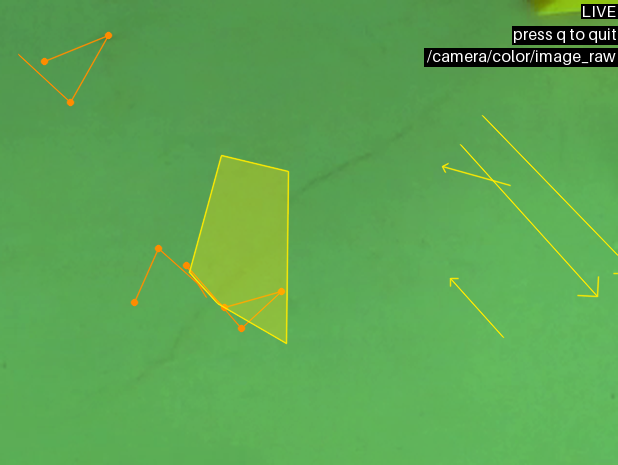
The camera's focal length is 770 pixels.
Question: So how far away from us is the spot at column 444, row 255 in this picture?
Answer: 5.9 in

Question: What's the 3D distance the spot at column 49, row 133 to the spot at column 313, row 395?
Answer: 2.6 in

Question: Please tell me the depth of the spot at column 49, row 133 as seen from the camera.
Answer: 5.0 in

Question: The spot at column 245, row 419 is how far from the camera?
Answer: 5.1 in

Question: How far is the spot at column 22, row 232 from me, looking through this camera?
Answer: 4.8 in

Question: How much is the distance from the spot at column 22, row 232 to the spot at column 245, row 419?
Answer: 1.9 in

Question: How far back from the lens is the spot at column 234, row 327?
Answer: 5.2 in

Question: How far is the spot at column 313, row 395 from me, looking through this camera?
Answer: 5.3 in

